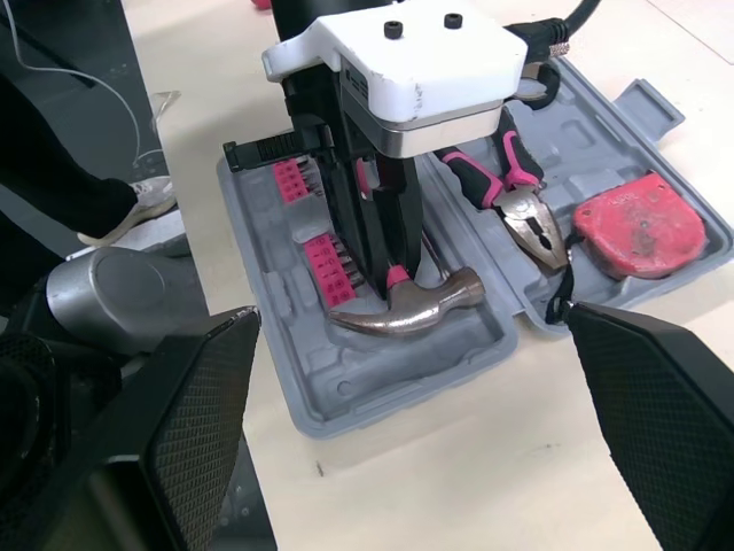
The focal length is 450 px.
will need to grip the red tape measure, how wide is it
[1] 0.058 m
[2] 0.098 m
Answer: 1
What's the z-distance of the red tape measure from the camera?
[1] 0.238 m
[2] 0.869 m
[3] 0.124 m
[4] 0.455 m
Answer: 1
